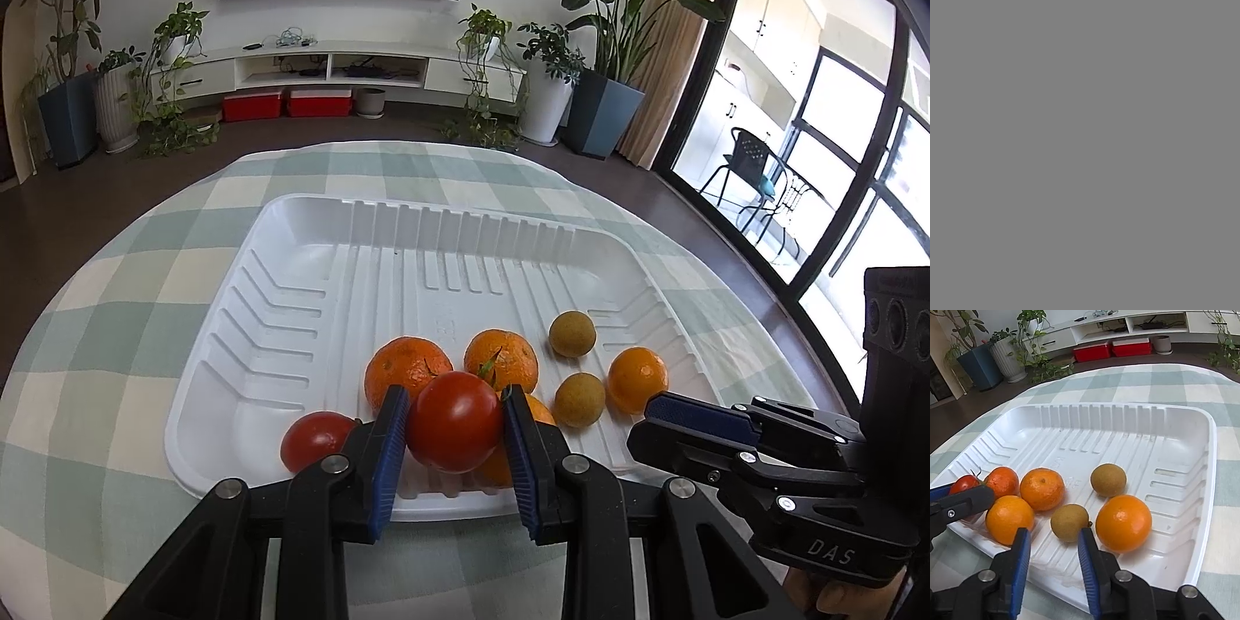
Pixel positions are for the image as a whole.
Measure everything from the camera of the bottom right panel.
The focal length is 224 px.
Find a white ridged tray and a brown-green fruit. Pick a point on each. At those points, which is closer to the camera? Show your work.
White ridged tray: pixel (1179, 451), depth: about 18.9 cm
Brown-green fruit: pixel (1070, 523), depth: about 15.1 cm
Comparison: 15.1 < 18.9
Answer: brown-green fruit
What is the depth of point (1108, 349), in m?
1.780
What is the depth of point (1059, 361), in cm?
206.3
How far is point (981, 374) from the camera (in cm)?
224.9
